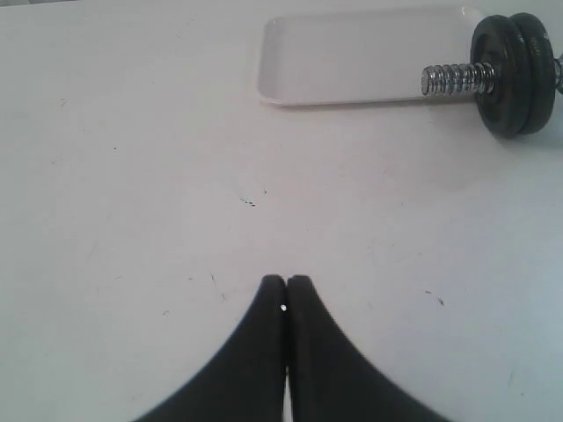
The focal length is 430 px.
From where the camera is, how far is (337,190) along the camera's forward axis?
13.10 inches

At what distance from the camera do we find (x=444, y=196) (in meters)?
0.32

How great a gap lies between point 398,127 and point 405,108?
0.096 feet

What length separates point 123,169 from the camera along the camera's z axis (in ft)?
1.22

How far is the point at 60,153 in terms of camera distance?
0.40 m

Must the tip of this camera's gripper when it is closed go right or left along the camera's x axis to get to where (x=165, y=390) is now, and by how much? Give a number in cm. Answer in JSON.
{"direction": "left", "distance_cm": 6.4}

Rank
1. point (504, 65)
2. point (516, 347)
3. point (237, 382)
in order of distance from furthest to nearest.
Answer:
point (504, 65), point (516, 347), point (237, 382)

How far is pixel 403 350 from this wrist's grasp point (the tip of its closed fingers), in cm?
14.9

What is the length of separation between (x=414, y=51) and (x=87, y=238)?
1.207ft

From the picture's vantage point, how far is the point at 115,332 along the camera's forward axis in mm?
265

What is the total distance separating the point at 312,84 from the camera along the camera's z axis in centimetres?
43.6

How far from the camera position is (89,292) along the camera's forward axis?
288mm

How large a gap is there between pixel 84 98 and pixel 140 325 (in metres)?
0.29

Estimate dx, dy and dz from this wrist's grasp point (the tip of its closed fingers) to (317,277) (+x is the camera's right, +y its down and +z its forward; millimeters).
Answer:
(22, 23, 159)

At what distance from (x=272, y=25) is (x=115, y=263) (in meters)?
0.36

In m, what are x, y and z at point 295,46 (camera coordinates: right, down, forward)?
(0.016, -0.166, 0.496)

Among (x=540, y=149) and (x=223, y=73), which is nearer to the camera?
(x=540, y=149)

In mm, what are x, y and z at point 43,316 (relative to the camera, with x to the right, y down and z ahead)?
(-150, 79, 277)

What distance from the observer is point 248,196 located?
336 mm

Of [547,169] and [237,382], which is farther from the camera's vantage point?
[547,169]

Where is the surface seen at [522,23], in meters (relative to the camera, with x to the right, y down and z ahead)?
(0.174, -0.121, 0.315)

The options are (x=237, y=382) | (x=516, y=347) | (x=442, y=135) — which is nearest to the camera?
(x=237, y=382)

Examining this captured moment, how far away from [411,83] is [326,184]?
0.520 ft

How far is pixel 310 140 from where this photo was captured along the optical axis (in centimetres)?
37.8

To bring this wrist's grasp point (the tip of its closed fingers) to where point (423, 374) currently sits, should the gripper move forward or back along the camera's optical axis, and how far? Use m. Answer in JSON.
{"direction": "forward", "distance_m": 0.111}

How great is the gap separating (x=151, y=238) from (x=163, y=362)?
95mm
